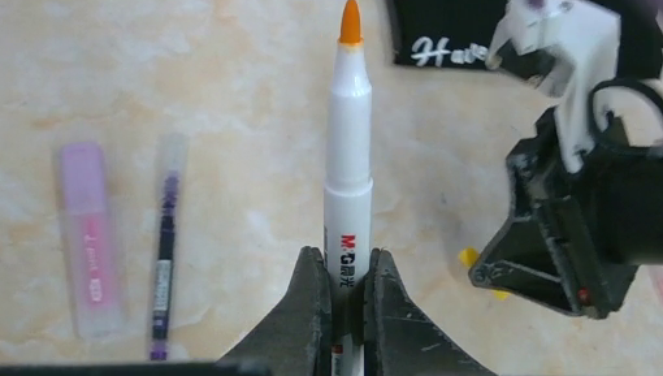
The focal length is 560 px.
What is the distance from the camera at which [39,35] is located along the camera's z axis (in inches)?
14.95

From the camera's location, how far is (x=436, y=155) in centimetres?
41.7

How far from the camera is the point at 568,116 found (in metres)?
0.25

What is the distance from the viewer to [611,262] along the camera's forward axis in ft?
0.88

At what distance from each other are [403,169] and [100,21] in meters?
0.23

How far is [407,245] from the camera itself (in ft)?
1.27

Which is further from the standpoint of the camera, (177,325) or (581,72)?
(177,325)

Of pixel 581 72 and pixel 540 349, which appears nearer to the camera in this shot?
pixel 581 72

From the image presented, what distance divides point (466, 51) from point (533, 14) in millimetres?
196

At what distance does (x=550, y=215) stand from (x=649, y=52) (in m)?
0.30

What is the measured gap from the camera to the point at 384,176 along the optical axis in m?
0.40

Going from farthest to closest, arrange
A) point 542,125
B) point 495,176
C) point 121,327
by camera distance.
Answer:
point 495,176 > point 121,327 > point 542,125

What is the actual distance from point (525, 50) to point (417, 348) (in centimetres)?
19.2

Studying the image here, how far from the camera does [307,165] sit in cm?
39.1

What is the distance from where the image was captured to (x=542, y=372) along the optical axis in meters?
0.38

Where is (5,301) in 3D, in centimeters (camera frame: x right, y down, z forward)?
(-18.3, 6.4, 32.1)

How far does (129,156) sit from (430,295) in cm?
21.9

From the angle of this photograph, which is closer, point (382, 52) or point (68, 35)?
point (68, 35)

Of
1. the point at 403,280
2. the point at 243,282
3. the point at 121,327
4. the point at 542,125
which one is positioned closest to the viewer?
the point at 542,125

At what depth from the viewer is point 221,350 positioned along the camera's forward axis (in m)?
0.34

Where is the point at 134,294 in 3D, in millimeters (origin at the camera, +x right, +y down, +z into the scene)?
(-117, 63, 337)

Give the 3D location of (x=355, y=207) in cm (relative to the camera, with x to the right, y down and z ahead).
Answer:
(0.5, 0.4, 11.0)

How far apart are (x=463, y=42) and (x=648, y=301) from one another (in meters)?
0.24
